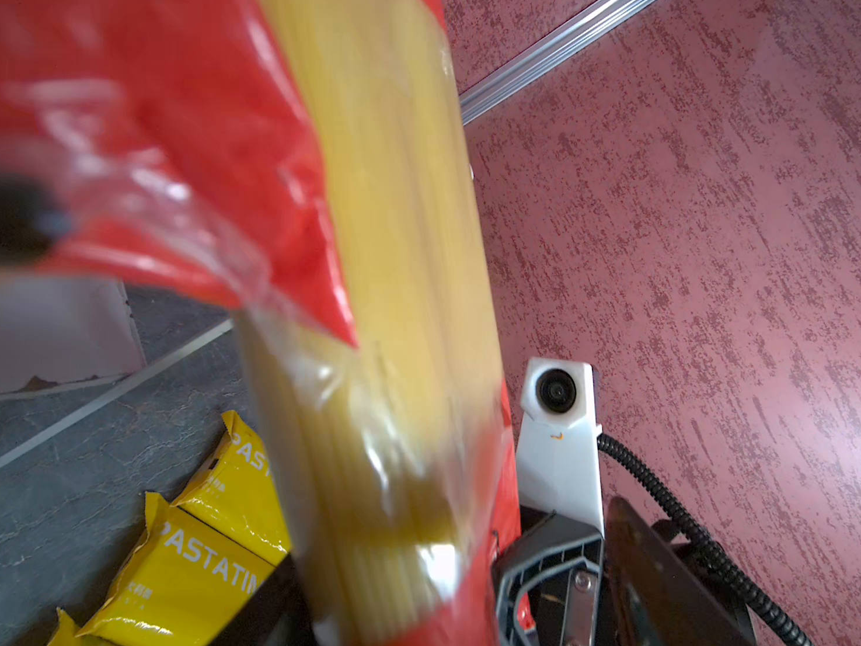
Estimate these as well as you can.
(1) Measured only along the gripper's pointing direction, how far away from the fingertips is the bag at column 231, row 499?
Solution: 17.9 centimetres
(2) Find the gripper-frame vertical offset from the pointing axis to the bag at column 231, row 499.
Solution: down by 22.8 centimetres
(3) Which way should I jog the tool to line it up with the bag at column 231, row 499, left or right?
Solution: left
